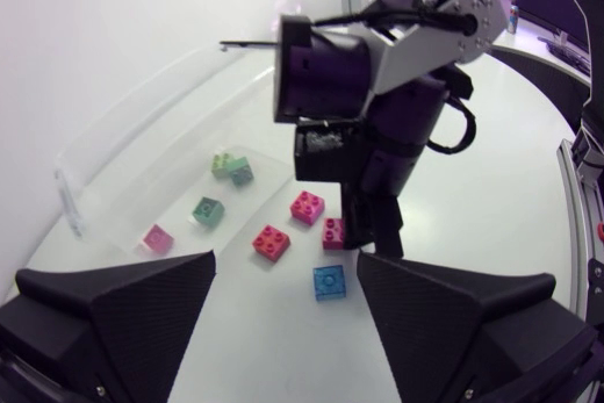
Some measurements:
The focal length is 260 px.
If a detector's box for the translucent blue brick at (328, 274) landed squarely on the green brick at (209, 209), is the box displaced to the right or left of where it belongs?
left
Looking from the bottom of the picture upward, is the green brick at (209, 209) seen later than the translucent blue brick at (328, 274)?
yes
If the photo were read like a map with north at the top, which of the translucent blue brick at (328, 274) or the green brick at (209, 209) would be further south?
the translucent blue brick
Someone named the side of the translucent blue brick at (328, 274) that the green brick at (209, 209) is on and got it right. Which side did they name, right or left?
left
